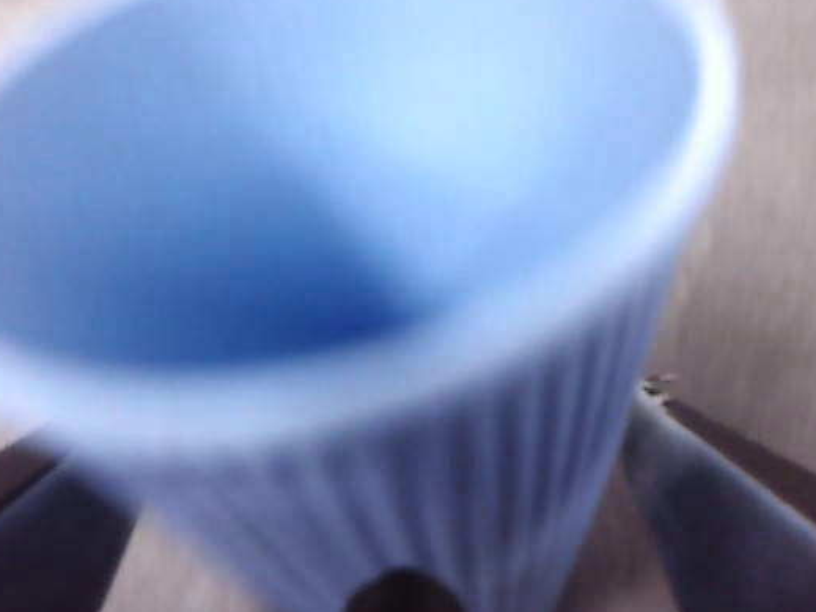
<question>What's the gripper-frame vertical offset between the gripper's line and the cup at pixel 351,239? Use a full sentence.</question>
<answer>The TCP, moving up or down in the tool frame to center on the cup at pixel 351,239, needs to go 0.026 m up.</answer>
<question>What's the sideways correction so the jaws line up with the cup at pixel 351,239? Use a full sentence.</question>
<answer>In the left-right direction, the cup at pixel 351,239 is displaced from the claw by 0.008 m to the left.</answer>
